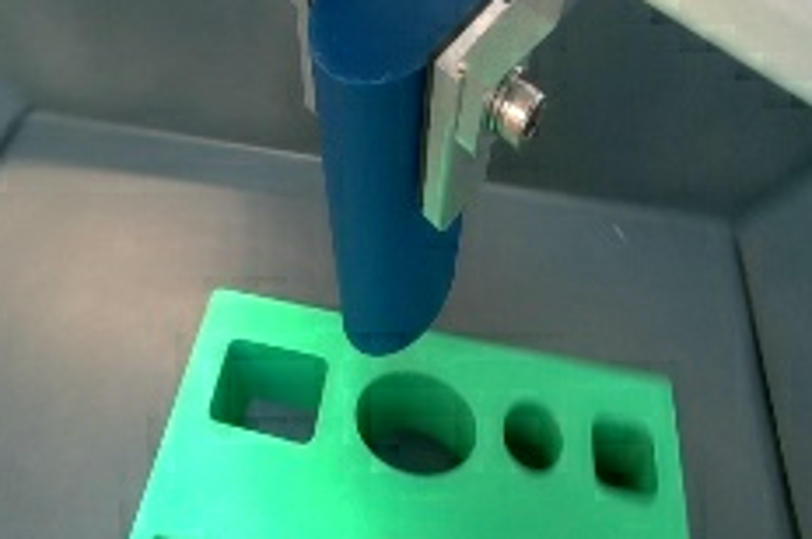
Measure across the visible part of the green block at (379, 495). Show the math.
True span ≈ 23.0 cm
Opposite edges: (145, 495), (680, 495)
Span in pixels = 680 − 145 = 535 px
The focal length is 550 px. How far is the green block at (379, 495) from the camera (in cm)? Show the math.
Distance from the camera = focal length × true span ÷ span in pixels = 550 × 23.0 ÷ 535 = 23.6 cm
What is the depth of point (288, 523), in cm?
23.1
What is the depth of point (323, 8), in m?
0.122
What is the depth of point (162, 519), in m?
0.233
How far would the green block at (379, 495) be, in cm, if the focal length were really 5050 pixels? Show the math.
Distance from the camera = focal length × true span ÷ span in pixels = 5050 × 23.0 ÷ 535 = 217.1 cm
